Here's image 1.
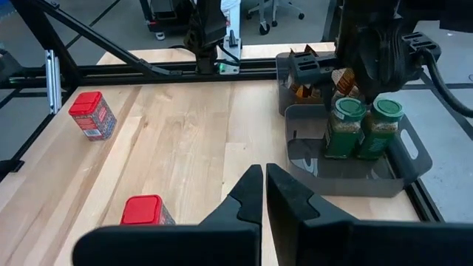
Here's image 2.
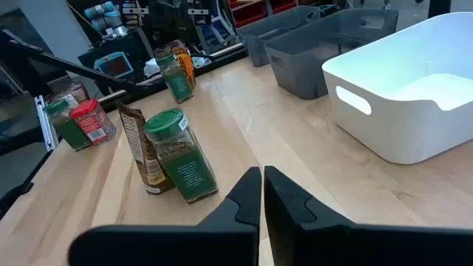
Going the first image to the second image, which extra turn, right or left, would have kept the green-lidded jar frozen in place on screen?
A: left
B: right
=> A: left
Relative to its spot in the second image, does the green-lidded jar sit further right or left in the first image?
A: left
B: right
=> B: right
